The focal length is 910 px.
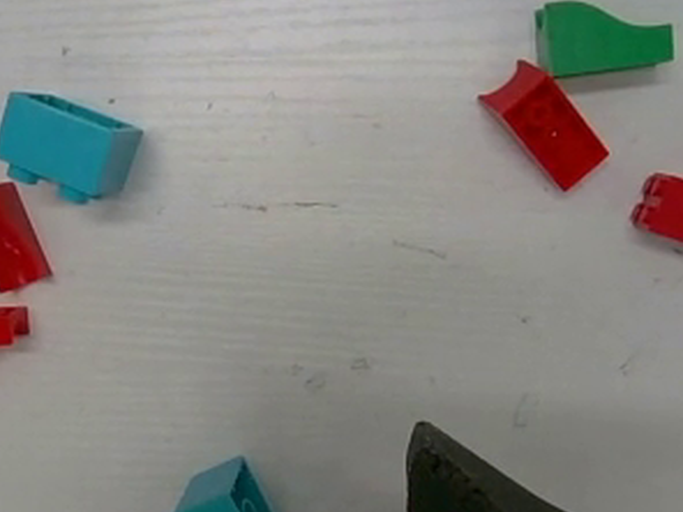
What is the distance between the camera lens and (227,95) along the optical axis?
0.274 metres

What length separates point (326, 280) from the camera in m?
0.280

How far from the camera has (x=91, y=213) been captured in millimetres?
280

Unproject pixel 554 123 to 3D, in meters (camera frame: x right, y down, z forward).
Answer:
(0.057, -0.035, 0.259)

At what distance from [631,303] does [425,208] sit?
0.218 feet

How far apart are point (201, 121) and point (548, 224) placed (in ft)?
0.351

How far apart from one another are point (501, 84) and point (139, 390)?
0.145 metres

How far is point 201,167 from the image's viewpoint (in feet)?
0.908

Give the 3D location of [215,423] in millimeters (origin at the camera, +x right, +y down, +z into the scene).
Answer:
(-41, 54, 288)

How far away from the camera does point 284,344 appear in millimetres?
284

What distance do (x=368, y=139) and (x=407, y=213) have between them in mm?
25

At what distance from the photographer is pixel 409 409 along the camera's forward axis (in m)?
0.285

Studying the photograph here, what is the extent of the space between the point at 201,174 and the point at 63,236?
0.161 feet

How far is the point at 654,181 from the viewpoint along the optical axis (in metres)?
0.268

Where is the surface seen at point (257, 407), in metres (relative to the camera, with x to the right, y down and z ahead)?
(-0.027, 0.048, 0.287)

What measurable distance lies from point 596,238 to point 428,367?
62 mm

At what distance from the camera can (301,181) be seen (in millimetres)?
277

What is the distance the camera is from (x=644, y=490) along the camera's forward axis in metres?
0.286
